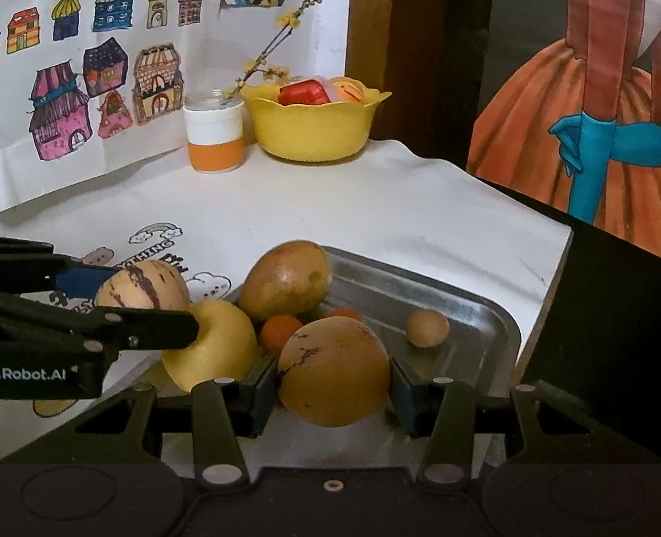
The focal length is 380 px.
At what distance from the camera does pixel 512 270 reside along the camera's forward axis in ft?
1.142

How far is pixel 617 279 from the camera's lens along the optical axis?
65.1 centimetres

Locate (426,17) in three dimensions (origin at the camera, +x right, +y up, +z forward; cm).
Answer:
(17.7, 46.8, 57.8)

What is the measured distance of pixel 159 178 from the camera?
1.556 feet

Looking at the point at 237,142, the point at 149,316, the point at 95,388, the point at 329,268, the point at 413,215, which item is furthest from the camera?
the point at 237,142

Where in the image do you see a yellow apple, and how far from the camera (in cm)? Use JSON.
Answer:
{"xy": [210, 345], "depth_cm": 19.3}

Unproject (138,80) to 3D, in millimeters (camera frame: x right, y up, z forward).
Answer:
(-242, 237, 390)

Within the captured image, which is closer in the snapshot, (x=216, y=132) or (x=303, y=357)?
(x=303, y=357)

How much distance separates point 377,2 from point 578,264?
26.00 inches

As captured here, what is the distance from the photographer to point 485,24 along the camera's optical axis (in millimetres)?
586

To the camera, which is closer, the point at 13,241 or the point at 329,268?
the point at 13,241

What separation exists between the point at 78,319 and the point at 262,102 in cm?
40.4

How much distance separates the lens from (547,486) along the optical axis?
0.046 m

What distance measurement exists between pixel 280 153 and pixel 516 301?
1.208ft

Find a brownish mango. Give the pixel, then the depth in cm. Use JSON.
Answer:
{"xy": [287, 279], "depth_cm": 25.0}

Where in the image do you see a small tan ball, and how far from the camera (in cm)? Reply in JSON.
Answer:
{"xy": [426, 326], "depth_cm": 24.4}

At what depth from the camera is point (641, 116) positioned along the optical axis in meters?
0.480

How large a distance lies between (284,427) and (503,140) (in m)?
0.715

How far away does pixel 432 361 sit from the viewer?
245 mm

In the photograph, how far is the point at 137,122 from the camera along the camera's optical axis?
16.36 inches
